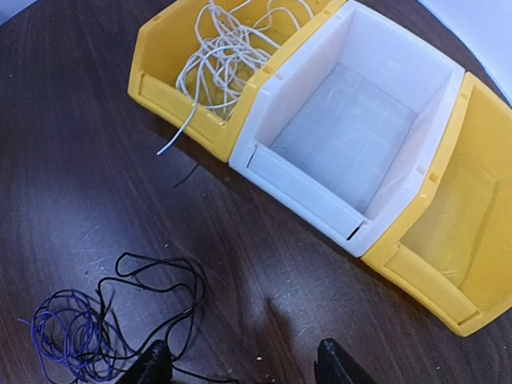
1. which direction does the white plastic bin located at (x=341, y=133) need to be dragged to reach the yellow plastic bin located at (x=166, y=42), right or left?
Left.
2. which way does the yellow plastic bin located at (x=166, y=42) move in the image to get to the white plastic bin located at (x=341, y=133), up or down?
Down.
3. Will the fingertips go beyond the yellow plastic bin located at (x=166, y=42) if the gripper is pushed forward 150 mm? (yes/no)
No.
